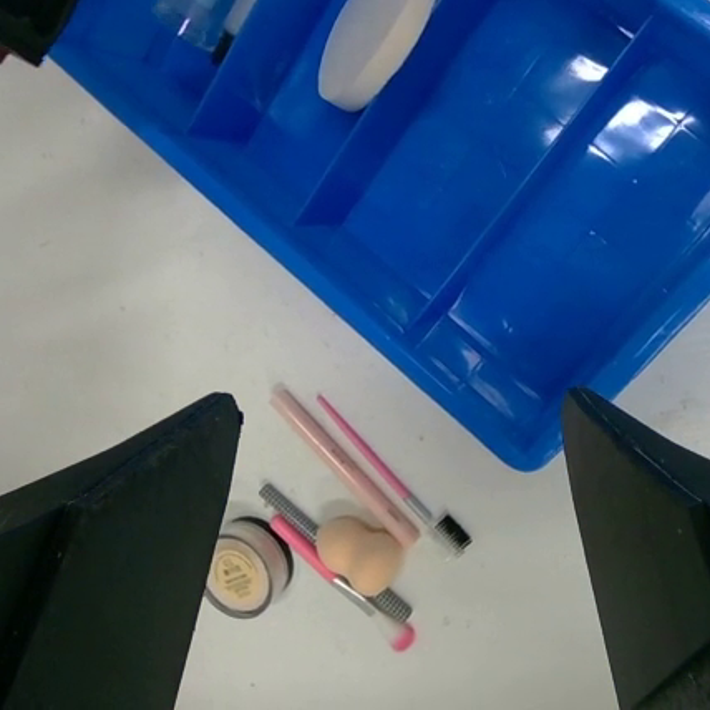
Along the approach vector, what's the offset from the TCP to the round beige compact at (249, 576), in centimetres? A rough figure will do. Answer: About 7cm.
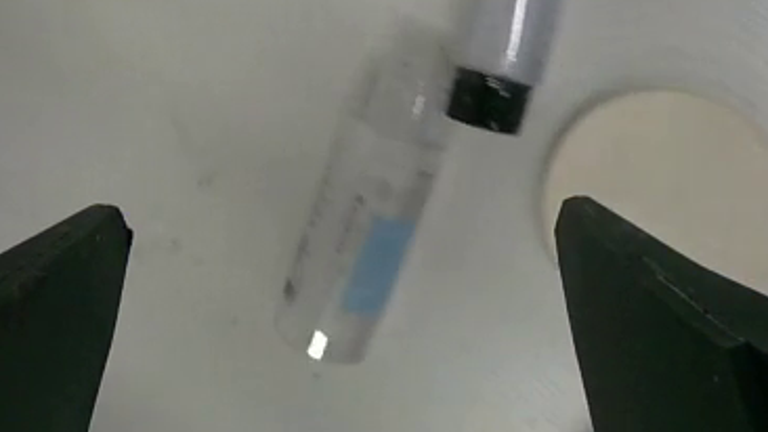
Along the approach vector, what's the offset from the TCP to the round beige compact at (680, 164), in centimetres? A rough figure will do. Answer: About 10cm.
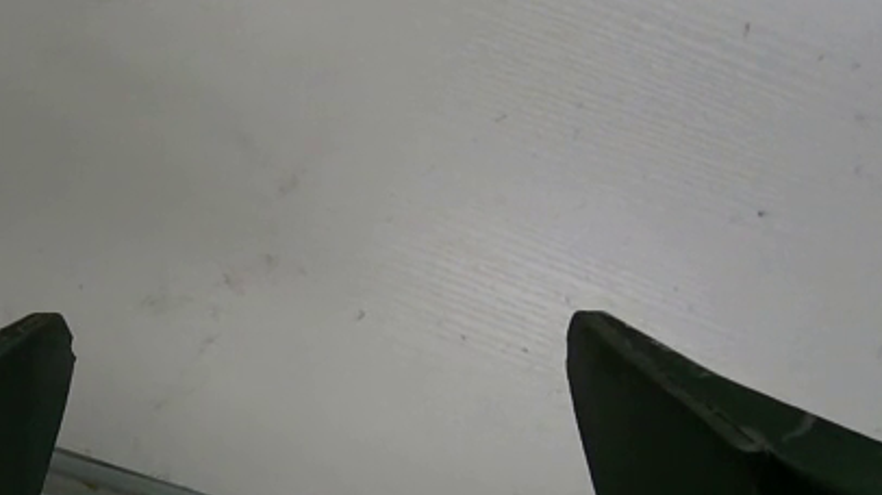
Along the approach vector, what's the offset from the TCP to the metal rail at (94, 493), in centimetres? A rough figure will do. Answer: About 8cm.
